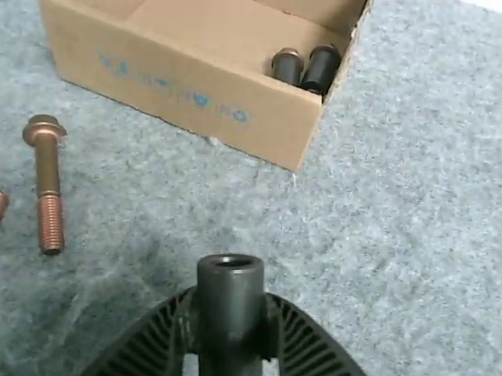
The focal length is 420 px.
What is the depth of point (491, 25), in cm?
35.6
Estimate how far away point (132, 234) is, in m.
0.20
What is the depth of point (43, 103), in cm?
23.5
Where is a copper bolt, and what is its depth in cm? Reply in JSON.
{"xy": [43, 133], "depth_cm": 20.9}
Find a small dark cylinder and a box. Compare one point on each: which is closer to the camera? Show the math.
Small dark cylinder: pixel (230, 297), depth ≈ 11.0 cm
Box: pixel (188, 62), depth ≈ 20.0 cm
Comparison: 11.0 < 20.0
Answer: small dark cylinder
